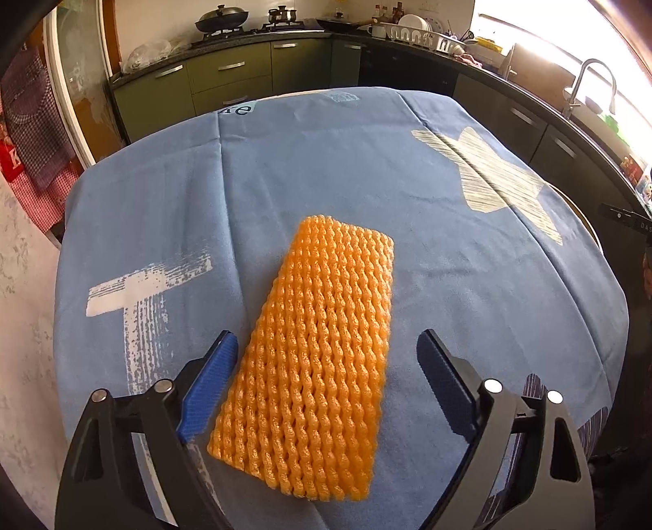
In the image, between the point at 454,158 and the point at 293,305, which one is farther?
the point at 454,158

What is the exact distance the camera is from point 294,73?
112.0 centimetres

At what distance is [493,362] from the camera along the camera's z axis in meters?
0.12

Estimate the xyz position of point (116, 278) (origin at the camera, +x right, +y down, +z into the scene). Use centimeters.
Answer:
(-15.4, 0.7, 13.9)

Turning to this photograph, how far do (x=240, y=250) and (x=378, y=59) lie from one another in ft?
4.26

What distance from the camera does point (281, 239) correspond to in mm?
163

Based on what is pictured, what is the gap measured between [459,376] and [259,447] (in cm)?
7.9

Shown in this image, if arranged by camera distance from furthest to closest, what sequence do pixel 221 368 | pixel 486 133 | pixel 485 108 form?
pixel 485 108 > pixel 486 133 > pixel 221 368

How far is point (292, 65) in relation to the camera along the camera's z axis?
1.07 m

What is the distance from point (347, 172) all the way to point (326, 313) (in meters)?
0.14

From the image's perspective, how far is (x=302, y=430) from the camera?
0.08m

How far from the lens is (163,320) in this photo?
0.13 m

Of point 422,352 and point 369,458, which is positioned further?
point 422,352

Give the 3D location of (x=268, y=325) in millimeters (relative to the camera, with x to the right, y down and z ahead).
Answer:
(-25, 25, 109)

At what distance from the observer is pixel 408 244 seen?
166 mm

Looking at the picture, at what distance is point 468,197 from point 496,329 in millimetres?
131

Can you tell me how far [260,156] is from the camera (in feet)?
0.70

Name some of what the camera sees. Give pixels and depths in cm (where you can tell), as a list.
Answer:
- orange foam net sleeve (318, 358)
- blue star-print tablecloth (326, 171): 20.6 cm
